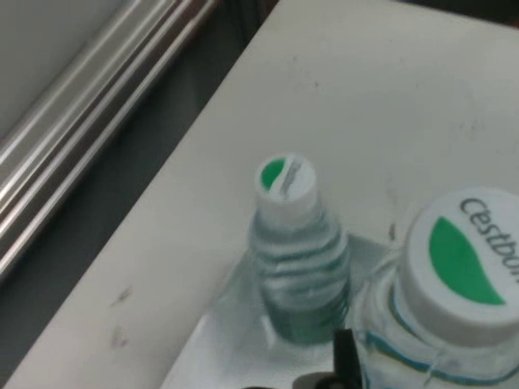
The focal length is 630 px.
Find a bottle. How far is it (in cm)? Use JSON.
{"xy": [298, 243], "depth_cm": 33.3}
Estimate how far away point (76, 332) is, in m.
0.474
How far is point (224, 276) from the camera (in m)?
0.491
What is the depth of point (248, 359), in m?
0.453
